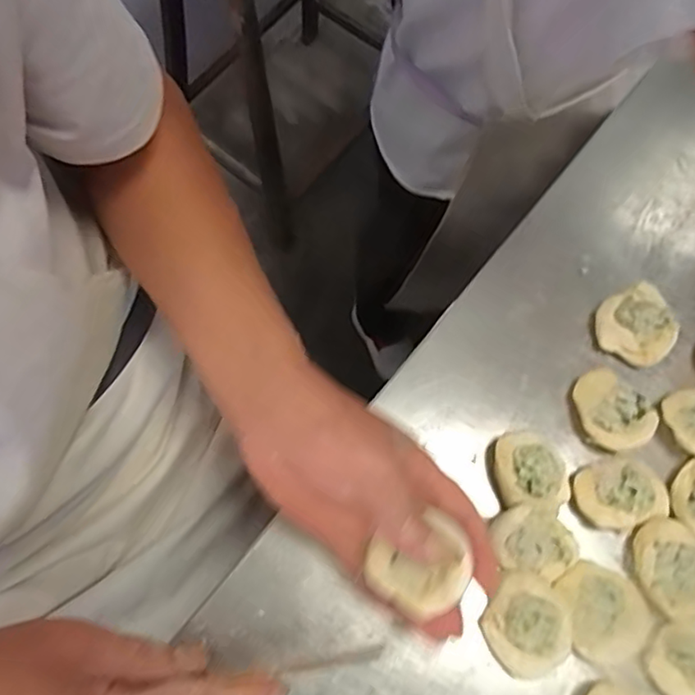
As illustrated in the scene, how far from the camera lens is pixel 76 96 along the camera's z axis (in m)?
0.272

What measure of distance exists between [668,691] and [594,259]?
11.81 inches

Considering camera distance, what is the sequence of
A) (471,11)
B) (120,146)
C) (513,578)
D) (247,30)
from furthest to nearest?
1. (247,30)
2. (471,11)
3. (513,578)
4. (120,146)

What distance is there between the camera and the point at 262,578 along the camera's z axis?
1.319ft

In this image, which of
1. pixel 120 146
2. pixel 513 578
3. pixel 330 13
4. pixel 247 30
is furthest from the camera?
pixel 330 13

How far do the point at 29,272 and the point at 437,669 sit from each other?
33.7 cm

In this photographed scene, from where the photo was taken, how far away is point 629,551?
0.410 metres

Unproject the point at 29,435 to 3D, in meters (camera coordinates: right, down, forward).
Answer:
(-0.168, 0.047, 0.322)

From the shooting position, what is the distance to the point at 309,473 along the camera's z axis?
0.311 meters

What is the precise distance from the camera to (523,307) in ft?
1.550

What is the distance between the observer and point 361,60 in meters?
1.509

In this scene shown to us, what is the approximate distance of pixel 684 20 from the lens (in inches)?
10.87

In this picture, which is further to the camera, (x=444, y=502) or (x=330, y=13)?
(x=330, y=13)

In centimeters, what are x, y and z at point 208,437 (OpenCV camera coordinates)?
(-11.2, 7.3, 49.4)

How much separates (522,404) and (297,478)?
0.204 meters

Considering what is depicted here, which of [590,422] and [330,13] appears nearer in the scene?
[590,422]

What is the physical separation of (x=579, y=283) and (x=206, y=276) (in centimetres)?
29.2

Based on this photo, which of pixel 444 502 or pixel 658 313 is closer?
pixel 444 502

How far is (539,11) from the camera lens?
46.5cm

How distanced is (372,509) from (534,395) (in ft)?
0.627

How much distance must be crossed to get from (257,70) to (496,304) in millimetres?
755

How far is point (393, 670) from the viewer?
39.3 centimetres

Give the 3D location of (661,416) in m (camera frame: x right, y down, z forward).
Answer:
(0.221, 0.048, 0.431)
